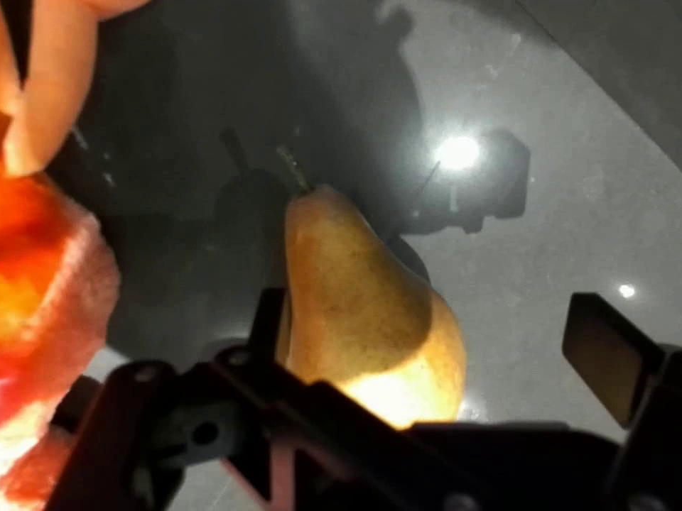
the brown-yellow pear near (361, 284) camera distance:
16.7cm
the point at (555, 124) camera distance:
23.6cm
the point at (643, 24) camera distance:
136.1cm
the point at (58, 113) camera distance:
14.3cm
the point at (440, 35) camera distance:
20.8cm
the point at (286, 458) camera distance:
9.5cm
